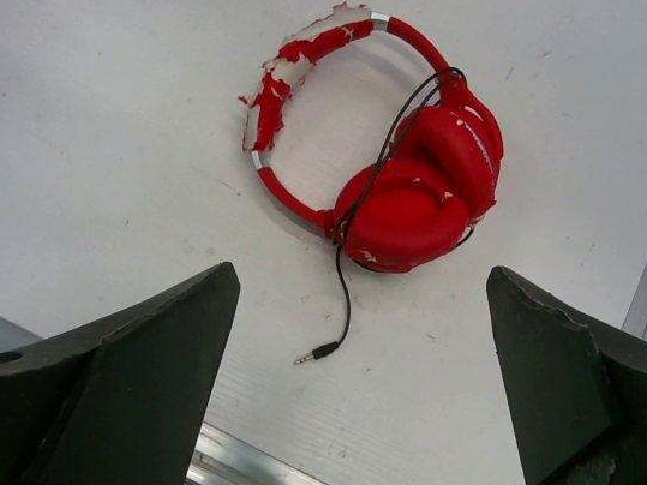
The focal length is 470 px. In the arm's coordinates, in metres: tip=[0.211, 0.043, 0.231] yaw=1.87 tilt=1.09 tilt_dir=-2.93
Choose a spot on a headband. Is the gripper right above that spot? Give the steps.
Headband: pixel (287, 85)
Spot straight below the gripper: (324, 300)
Error right in the picture ≈ -0.035 m
Error up in the picture ≈ 0.154 m
Picture right, in the arm's axes = (cos(yaw), sin(yaw)) = (cos(1.87), sin(1.87)) = (-0.295, 0.956)
Picture up, in the arm's axes = (-sin(yaw), cos(yaw)) = (-0.956, -0.295)
Move = error right × picture right + error up × picture up = -0.035 × (-0.295, 0.956) + 0.154 × (-0.956, -0.295) = (-0.137, -0.079) m
Goal = tip + move = (0.211, 0.043) + (-0.137, -0.079) = (0.074, -0.036) m
Distance to move = √((-0.137)² + (-0.079)²) = 0.158 m
Lined up (within 0.02 m)? 0.158 ≥ 0.02, so no
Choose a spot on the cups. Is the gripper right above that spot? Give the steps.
Cups: pixel (412, 210)
Spot straight below the gripper: (324, 300)
Error right in the picture ≈ 0.054 m
Error up in the picture ≈ 0.059 m
Picture right, in the arm's axes = (cos(yaw), sin(yaw)) = (cos(1.87), sin(1.87)) = (-0.295, 0.956)
Picture up, in the arm's axes = (-sin(yaw), cos(yaw)) = (-0.956, -0.295)
Move = error right × picture right + error up × picture up = 0.054 × (-0.295, 0.956) + 0.059 × (-0.956, -0.295) = (-0.072, 0.034) m
Goal = tip + move = (0.211, 0.043) + (-0.072, 0.034) = (0.139, 0.077) m
Distance to move = √((-0.072)² + 0.034²) = 0.080 m
Lined up (within 0.02 m)? 0.080 ≥ 0.02, so no
